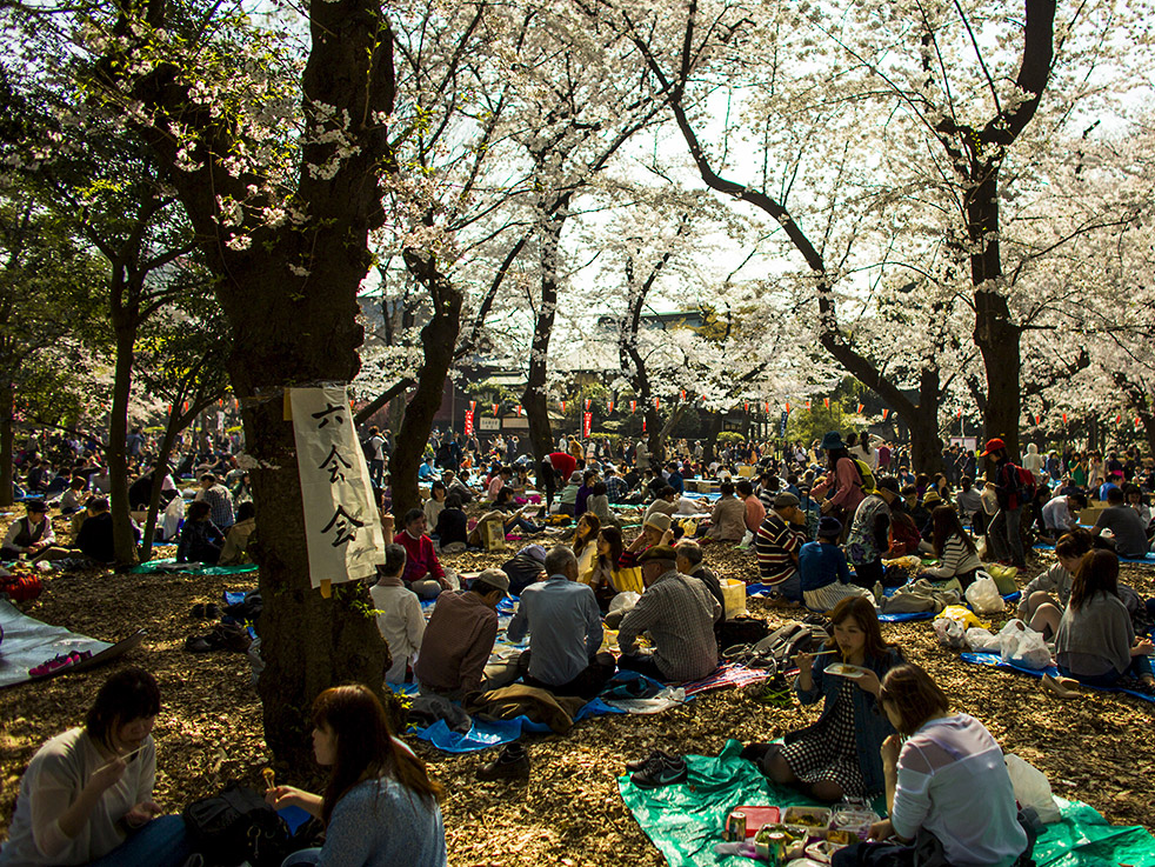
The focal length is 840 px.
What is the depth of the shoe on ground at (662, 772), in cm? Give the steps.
Edge pixels: (630, 778), (687, 767)
True size ≈ 29.7 cm
Apparent size = √((687 - 630)² + (778 - 767)²) = 58 px
Depth = focal length × true size / apparent size = 840 × 29.7 / 58 = 430.1 cm
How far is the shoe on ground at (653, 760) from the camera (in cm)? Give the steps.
Edge pixels: (626, 771), (676, 752)
True size ≈ 28.2 cm
Apparent size = √((676 - 626)² + (771 - 752)²) = 53 px
Depth = focal length × true size / apparent size = 840 × 28.2 / 53 = 446.9 cm
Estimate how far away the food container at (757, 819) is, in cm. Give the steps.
Edge pixels: (727, 821), (779, 821)
True size ≈ 23.7 cm
Apparent size = 779 - 727 = 52 px
Depth = focal length × true size / apparent size = 840 × 23.7 / 52 = 382.8 cm
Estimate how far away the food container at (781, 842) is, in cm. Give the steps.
Edge pixels: (754, 838), (806, 838)
True size ≈ 22.5 cm
Apparent size = 806 - 754 = 52 px
Depth = focal length × true size / apparent size = 840 × 22.5 / 52 = 363.5 cm
